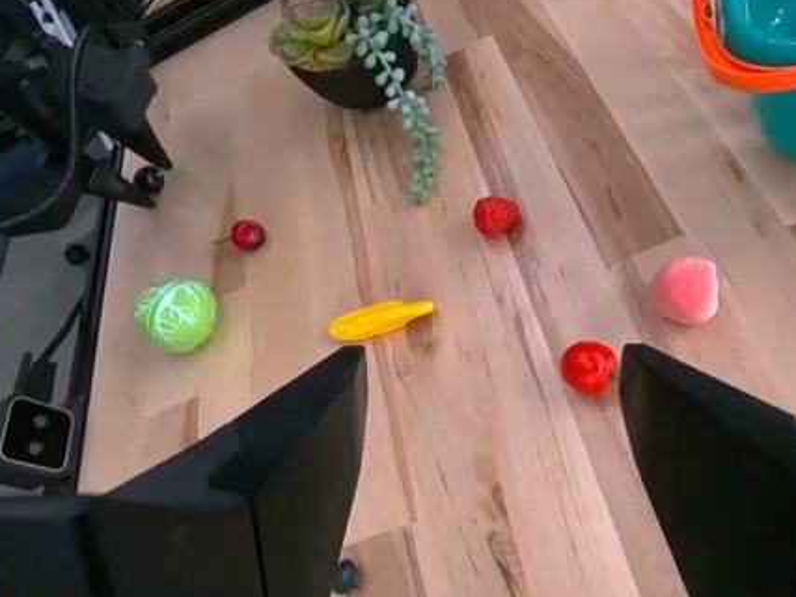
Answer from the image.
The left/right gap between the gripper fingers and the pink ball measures 9.7 cm to the right.
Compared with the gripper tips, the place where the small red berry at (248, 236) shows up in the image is higher.
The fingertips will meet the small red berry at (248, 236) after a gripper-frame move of 14.8 cm to the left, 7.3 cm down and 30.7 cm forward.
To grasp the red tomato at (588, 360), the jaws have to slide right.
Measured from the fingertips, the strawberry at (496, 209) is 24.5 cm away.
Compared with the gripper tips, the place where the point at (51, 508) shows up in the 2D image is lower.
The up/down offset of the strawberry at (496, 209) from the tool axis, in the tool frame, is 3.7 cm down.
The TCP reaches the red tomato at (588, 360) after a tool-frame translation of 5.6 cm to the right, 8.5 cm down and 15.3 cm forward.
